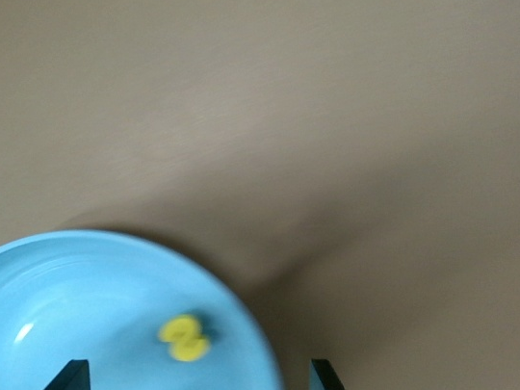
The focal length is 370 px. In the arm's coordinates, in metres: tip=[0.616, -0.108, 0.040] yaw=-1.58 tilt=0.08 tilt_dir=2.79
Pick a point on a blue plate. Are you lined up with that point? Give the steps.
Blue plate: at (46, 299)
Going straight down, the gripper lands at: (207, 330)
Offset right in the image: about -0.088 m
Offset up in the image: about 0.017 m
Image right, in the arm's axes = (cos(yaw), sin(yaw)) = (cos(-1.58), sin(-1.58)) = (-0.009, -1.000)
Image up, in the arm's axes = (-sin(yaw), cos(yaw)) = (1.000, -0.009)
Move = offset right * image right + offset up * image up = -0.088 * (-0.009, -1.000) + 0.017 * (1.000, -0.009) = (0.018, 0.088) m
New position = tip + move = (0.616, -0.108) + (0.018, 0.088) = (0.634, -0.020) m
Distance to move = sqrt(0.018^2 + 0.088^2) = 0.090 m
Lined up (within 0.02 m)? 0.090 >= 0.02, so no
